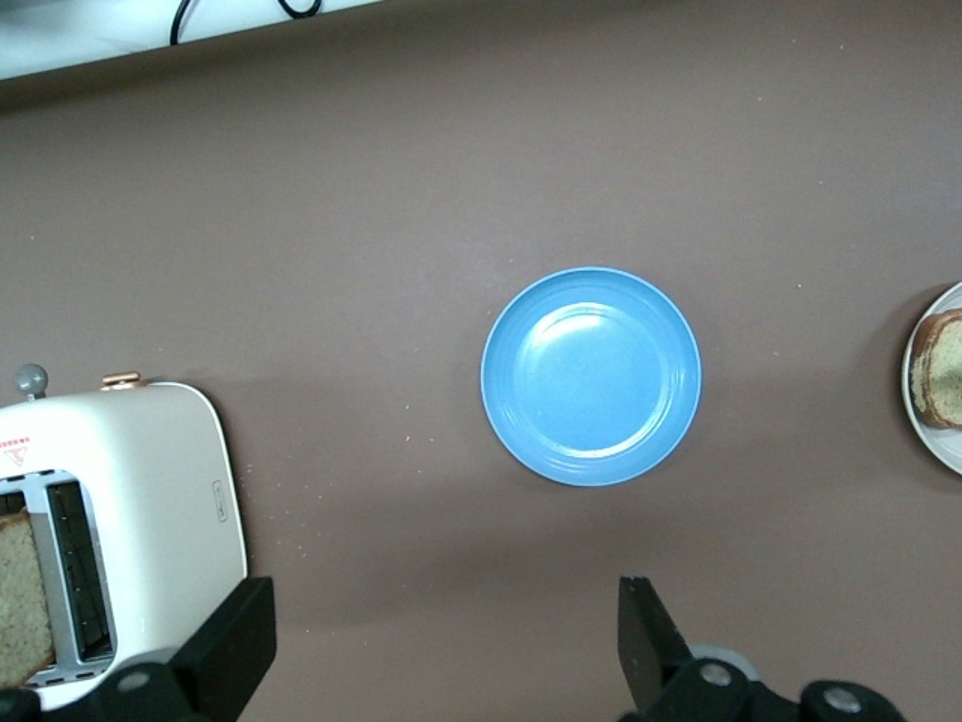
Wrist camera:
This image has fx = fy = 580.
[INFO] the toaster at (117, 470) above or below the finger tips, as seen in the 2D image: above
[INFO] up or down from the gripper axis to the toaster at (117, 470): down
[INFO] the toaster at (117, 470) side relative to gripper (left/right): left
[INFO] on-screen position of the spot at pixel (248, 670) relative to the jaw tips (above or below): below
